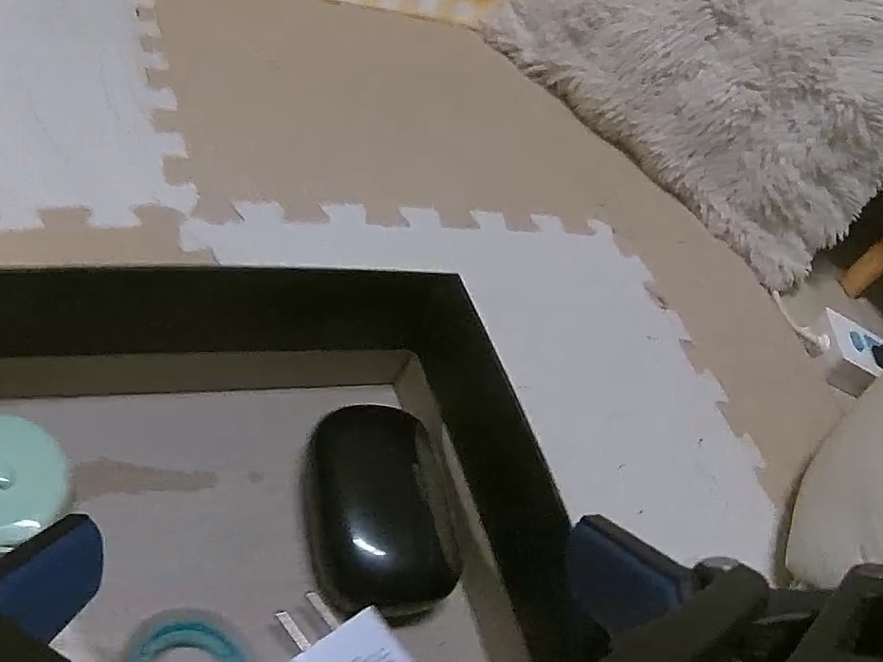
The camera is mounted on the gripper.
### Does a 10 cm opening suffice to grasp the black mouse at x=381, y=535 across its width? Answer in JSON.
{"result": true}

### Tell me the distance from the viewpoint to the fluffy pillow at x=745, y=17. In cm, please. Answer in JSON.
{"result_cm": 42.6}

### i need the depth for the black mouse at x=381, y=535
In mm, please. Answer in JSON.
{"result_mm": 226}

